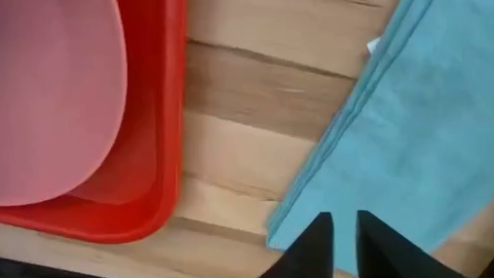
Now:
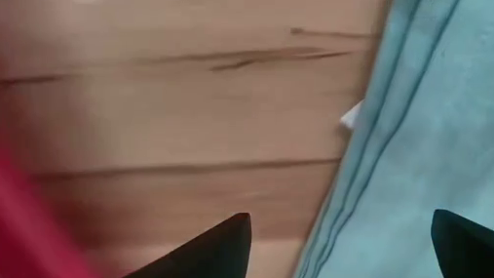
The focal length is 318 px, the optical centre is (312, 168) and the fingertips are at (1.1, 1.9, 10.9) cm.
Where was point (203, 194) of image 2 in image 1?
[263, 80]
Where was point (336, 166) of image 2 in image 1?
[353, 84]
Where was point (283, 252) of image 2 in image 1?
[300, 148]
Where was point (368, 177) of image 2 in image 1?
[374, 87]
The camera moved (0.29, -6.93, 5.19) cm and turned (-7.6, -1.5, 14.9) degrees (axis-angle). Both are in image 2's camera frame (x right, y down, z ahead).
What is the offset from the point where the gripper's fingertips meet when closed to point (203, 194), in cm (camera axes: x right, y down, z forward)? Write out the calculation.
Match in image 1: (263, 80)
Lens distortion: small
Without the rotation = (263, 80) rotated by (7.6, 1.5, -14.9) degrees = (242, 49)
Parallax in y = 49 - 194 = -145 px
Pixels from centre = 49 - 168 = -119 px
Depth = (focal length × move down - pixels from centre × move ahead) / parallax = (318 × (-6.93) - (-119) × 5.19) / (-145) = (-2203.74 - (-617.61)) / (-145) = -1586.13 / (-145) = 10.9 cm
Right of the camera = (x - centre x) × depth / focal length = (203 - 312) × 10.9 / 318 = -3.7 cm
Down from the camera = (y - centre y) × depth / focal length = (194 - 168) × 10.9 / 318 = 0.9 cm
From the fingertips = (right, down, depth) - fingertips = (-3.7, 0.9, 10.9) - (1.1, 1.9, 10.9) = (-4.8, -1.0, 0.0) cm
Between the fingers? maybe
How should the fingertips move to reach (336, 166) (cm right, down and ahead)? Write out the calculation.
Match in image 1: (353, 84)
Lens distortion: small
Without the rotation = (353, 84) rotated by (7.6, 1.5, -14.9) degrees = (334, 28)
Parallax in y = 28 - 166 = -138 px
Pixels from centre = 28 - 168 = -140 px
Depth = (focal length × move down - pixels from centre × move ahead) / parallax = (318 × (-6.93) - (-140) × 5.19) / (-138) = (-2203.74 - (-726.6)) / (-138) = -1477.14 / (-138) = 10.7 cm
Right of the camera = (x - centre x) × depth / focal length = (336 - 312) × 10.7 / 318 = 0.8 cm
Down from the camera = (y - centre y) × depth / focal length = (166 - 168) × 10.7 / 318 = -0.1 cm
From the fingertips = (right, down, depth) - fingertips = (0.8, -0.1, 10.7) - (1.1, 1.9, 10.9) = (-0.3, -2.0, -0.2) cm
Between the fingers? no
